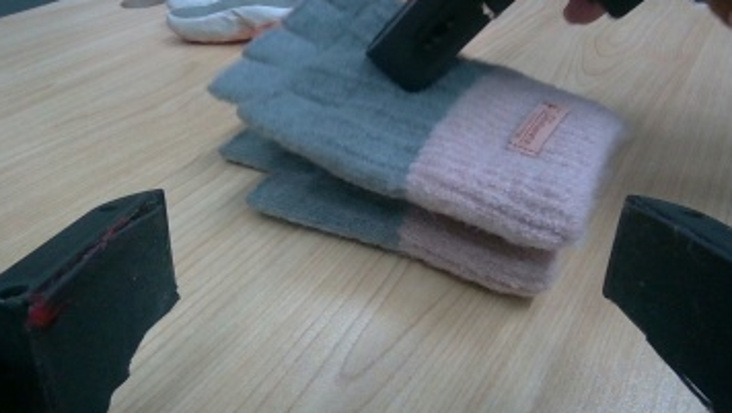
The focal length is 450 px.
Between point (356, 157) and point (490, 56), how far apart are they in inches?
7.09

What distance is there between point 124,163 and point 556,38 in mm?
287

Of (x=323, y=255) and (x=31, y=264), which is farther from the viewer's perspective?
(x=323, y=255)

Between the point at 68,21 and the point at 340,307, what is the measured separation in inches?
15.69

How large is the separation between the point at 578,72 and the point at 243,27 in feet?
0.730

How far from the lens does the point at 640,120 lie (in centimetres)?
23.1

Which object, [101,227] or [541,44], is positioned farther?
[541,44]

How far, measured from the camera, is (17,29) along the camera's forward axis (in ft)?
1.208

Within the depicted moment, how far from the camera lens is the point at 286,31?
19.8 centimetres

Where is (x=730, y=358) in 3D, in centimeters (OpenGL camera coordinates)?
(5.5, -2.3, -6.9)

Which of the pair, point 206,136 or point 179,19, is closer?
point 206,136

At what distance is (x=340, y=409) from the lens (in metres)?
0.126

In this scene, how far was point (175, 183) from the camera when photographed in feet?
0.667

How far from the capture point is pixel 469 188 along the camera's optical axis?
14.0 cm

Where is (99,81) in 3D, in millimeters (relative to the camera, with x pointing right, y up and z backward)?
(-178, 84, -287)

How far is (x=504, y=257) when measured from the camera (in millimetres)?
149

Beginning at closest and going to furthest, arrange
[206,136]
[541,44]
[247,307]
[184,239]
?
[247,307], [184,239], [206,136], [541,44]

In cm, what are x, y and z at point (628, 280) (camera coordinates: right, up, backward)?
(5.0, -1.4, -8.8)

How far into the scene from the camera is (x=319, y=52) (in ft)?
0.614

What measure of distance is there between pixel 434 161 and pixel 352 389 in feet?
0.243

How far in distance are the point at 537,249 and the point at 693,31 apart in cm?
27.2

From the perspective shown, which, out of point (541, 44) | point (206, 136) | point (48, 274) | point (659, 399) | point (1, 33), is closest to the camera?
point (48, 274)

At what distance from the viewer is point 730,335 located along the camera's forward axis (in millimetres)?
69
